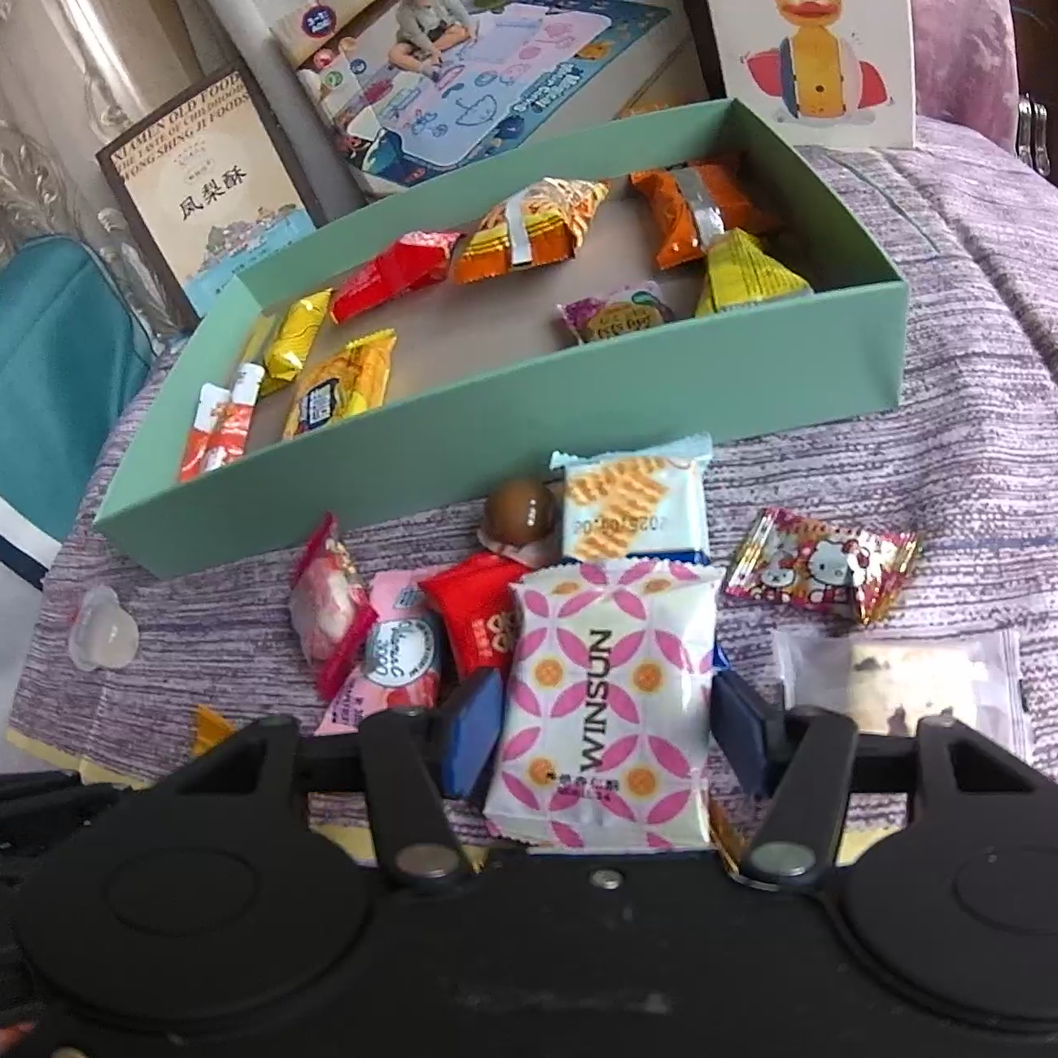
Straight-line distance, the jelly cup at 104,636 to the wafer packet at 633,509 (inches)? It's about 11.1 inches.
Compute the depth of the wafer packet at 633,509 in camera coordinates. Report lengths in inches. It's roughly 7.6 inches from the lens.
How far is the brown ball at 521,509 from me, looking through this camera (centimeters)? About 20.2 centimeters from the camera.
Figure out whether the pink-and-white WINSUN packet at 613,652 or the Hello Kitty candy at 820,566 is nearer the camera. The pink-and-white WINSUN packet is in front.
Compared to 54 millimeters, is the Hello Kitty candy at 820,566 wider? no
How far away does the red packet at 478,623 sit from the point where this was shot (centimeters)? Maybe 18.1 centimeters.
